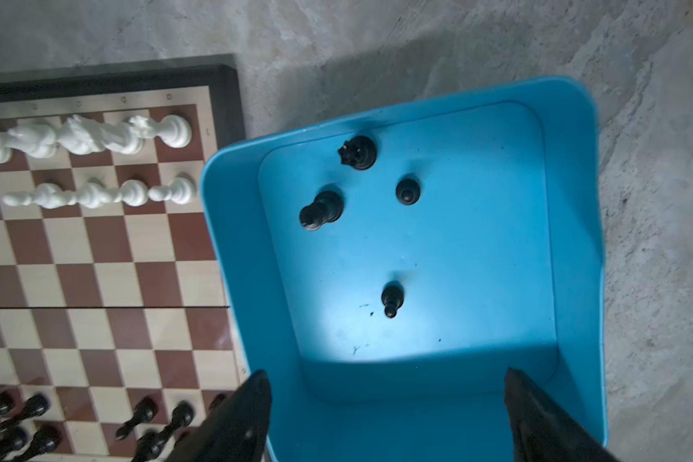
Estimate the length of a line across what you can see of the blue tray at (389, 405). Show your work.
Actual size ≈ 18.2 cm
Edge pixels: (239, 329), (603, 260)
Size in the image = sqrt((603 - 239)^2 + (329 - 260)^2) = 370 px
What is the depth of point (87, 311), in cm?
20.7
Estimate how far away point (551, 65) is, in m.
0.166
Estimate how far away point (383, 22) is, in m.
0.169
